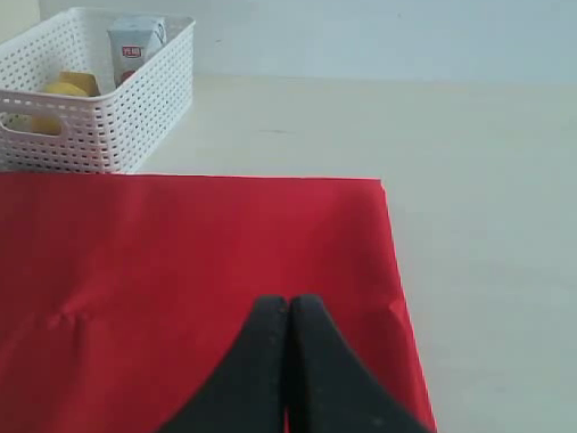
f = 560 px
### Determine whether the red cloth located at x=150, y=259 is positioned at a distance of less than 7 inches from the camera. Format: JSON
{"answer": false}

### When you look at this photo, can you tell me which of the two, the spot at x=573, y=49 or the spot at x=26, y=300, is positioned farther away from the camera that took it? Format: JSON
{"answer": "spot at x=573, y=49"}

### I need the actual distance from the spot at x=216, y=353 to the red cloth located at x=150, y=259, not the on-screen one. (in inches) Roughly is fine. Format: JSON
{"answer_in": 4}

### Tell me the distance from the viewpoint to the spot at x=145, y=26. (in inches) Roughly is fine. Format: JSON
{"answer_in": 20}

